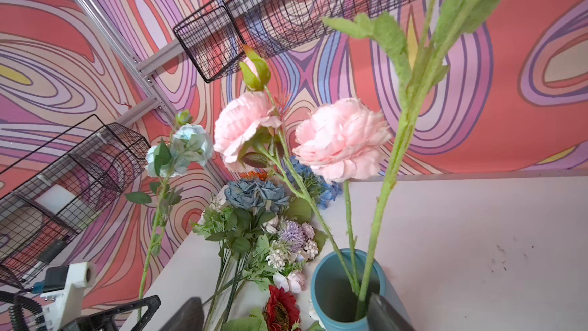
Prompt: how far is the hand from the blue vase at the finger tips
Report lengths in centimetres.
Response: approx. 13.8 centimeters

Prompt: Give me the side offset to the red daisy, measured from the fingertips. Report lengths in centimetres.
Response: left by 0.3 centimeters

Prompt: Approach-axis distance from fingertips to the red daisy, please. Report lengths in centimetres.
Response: approx. 20.4 centimeters

